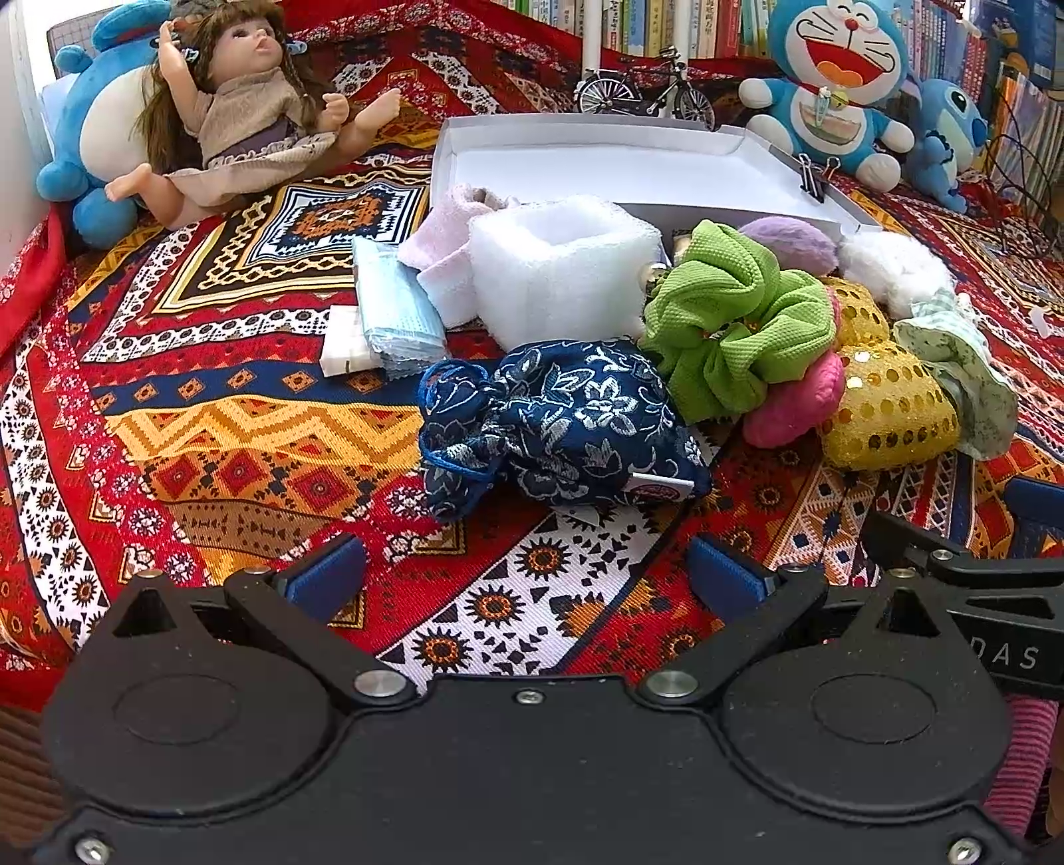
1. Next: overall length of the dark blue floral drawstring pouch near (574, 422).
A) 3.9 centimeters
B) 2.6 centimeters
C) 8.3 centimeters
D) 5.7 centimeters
C
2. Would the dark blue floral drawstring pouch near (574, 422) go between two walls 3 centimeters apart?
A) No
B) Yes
A
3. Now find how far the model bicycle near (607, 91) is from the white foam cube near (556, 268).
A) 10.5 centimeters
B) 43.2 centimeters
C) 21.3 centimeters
B
